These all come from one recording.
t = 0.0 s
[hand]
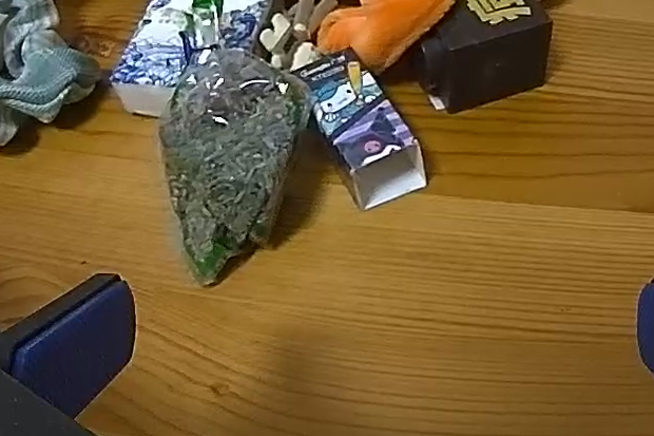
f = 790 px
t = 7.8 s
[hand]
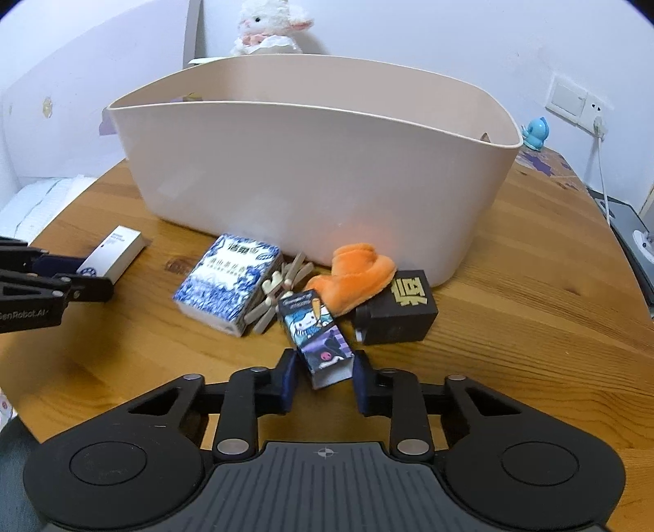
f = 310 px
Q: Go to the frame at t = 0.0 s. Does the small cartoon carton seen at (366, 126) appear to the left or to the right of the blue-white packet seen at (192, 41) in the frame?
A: Right.
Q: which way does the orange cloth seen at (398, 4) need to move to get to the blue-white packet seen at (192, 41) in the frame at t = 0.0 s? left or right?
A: Left.
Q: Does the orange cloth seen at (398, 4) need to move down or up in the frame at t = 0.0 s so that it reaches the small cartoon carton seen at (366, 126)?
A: Down.
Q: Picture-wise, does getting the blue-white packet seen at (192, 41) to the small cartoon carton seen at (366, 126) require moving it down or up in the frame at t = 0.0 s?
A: Down.
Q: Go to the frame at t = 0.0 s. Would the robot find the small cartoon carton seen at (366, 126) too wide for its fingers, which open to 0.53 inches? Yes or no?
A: Yes.
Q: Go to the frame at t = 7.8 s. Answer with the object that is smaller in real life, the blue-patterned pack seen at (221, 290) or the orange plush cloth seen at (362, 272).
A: The orange plush cloth.
